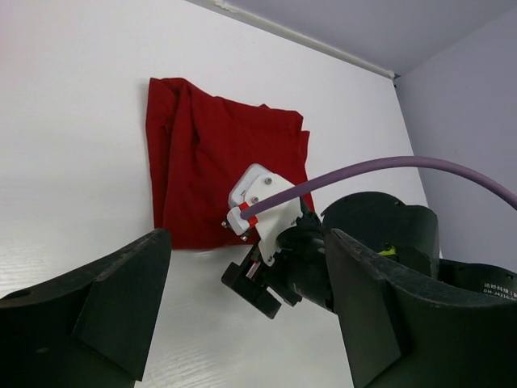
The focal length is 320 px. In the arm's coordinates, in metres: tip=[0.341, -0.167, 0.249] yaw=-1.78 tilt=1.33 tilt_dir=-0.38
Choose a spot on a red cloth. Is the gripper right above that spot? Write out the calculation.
Red cloth: pixel (205, 137)
Where the gripper would land: (128, 285)
Gap right in the image ≈ 0.054 m
Gap up in the image ≈ 0.174 m
Image right, in the arm's axes = (cos(yaw), sin(yaw)) = (cos(-1.78), sin(-1.78)) = (-0.208, -0.978)
Image up, in the arm's axes = (-sin(yaw), cos(yaw)) = (0.978, -0.208)
Move = gap right · image right + gap up · image up = 0.054 · (-0.208, -0.978) + 0.174 · (0.978, -0.208) = (0.159, -0.089) m
New position = tip + move = (0.341, -0.167) + (0.159, -0.089) = (0.500, -0.256) m
Distance to move = √(0.159² + (-0.089)²) = 0.182 m
Lined up (within 0.02 m)? 0.182 ≥ 0.02, so no
